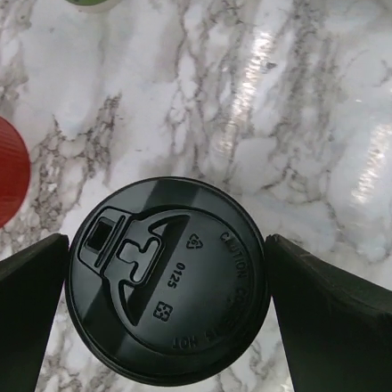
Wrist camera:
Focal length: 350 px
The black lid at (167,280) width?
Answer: 7.8 cm
